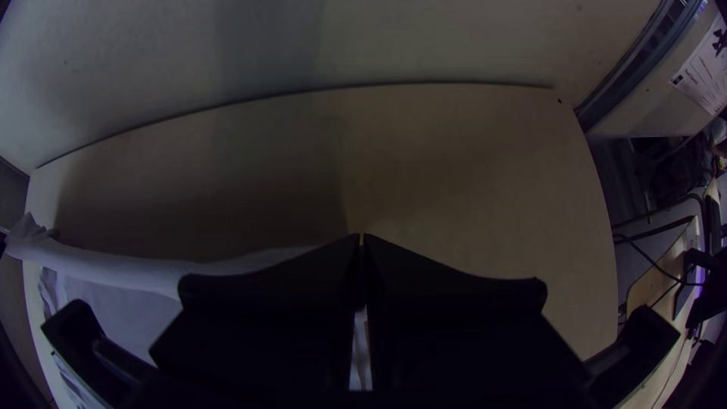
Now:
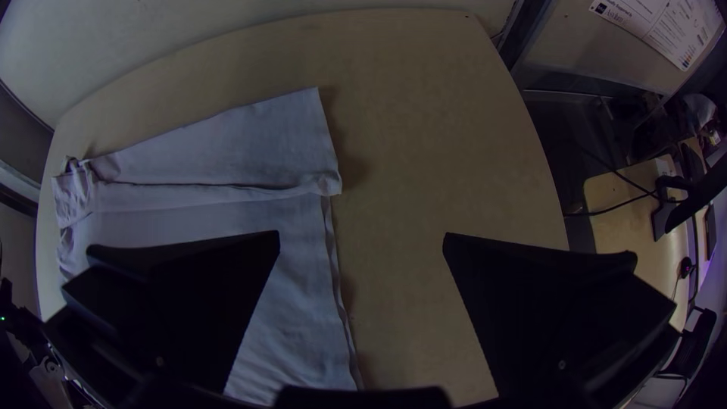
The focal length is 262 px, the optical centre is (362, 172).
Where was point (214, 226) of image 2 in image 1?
out of view
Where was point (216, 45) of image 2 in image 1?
[176, 138]
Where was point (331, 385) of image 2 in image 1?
out of view
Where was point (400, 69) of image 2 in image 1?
[487, 234]
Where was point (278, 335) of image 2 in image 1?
out of view
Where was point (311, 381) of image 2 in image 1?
out of view
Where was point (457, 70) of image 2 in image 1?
[556, 223]
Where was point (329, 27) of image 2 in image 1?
[364, 127]
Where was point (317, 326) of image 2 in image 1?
out of view
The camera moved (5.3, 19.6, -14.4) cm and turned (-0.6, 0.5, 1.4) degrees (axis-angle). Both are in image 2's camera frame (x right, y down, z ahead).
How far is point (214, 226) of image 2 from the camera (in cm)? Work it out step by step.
In image 1: out of view, so can't triangulate
Depth by eye ≈ 26.8 cm
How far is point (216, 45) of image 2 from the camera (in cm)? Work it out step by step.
In image 1: (176, 138)
Lens distortion: too large to triangulate
Depth by eye ≈ 37.7 cm
